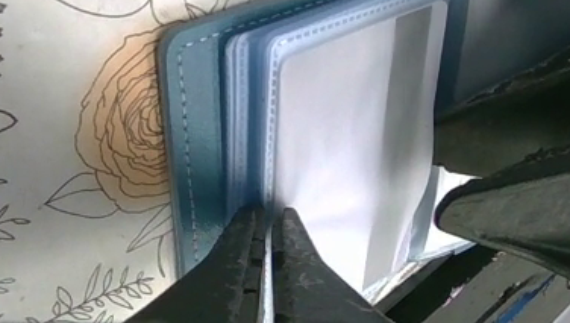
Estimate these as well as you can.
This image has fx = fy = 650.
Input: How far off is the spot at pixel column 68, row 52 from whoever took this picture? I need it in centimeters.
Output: Approximately 10.8 cm
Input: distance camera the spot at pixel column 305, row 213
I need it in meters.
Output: Approximately 0.155 m
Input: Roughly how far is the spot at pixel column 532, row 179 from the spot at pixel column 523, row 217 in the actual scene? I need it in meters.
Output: Approximately 0.013 m
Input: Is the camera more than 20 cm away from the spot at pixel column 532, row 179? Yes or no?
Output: No
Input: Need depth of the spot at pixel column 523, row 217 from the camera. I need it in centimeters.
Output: Approximately 15.8 cm
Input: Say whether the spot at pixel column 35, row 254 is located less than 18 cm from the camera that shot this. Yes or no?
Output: Yes
